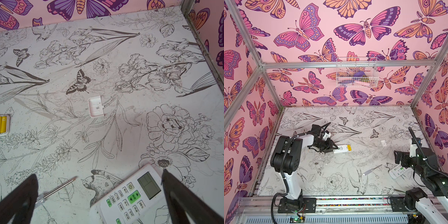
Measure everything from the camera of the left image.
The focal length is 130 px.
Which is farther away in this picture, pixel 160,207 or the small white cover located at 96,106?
The small white cover located at 96,106.
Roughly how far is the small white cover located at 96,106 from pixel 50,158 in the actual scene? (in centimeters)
16 centimeters.
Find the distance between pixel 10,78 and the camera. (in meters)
0.38 meters.
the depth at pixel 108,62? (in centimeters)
39 centimeters.
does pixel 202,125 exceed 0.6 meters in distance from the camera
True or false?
False.
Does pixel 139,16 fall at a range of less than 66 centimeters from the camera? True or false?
True.
